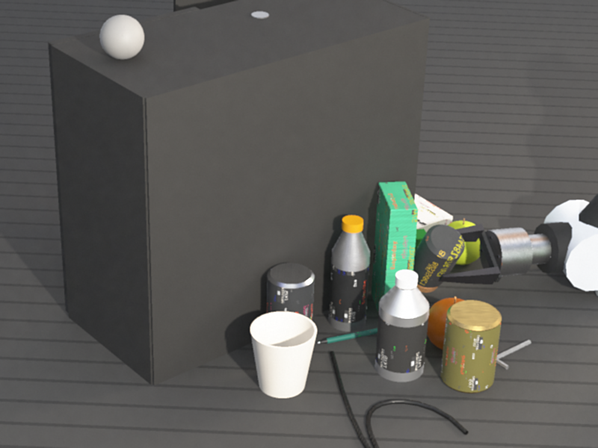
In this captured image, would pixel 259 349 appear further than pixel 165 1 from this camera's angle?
No

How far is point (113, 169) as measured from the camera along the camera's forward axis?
170.5 cm

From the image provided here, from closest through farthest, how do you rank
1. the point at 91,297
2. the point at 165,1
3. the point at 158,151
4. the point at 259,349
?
1. the point at 158,151
2. the point at 259,349
3. the point at 91,297
4. the point at 165,1

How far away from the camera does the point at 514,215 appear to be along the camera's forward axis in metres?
2.266

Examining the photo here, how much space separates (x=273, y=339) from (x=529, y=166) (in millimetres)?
820

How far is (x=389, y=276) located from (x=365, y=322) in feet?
0.277

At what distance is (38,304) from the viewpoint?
6.470 feet

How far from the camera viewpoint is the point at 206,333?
182.9cm

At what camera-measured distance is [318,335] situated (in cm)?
192.1

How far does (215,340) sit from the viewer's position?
1846 millimetres

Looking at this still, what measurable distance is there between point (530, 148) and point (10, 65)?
3.635ft

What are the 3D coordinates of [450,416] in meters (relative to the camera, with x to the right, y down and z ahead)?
(0.202, 0.256, 1.750)

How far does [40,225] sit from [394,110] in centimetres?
65.4

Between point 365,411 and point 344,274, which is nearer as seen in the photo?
point 365,411

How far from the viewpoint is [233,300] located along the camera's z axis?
1838mm

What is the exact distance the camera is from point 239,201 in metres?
1.769

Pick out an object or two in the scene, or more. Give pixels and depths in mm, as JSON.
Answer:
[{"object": "jar", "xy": [436, 255], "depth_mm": 1892}, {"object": "can", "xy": [470, 346], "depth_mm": 1766}]

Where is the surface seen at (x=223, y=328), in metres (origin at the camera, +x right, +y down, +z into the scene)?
(-0.106, 0.148, 1.848)
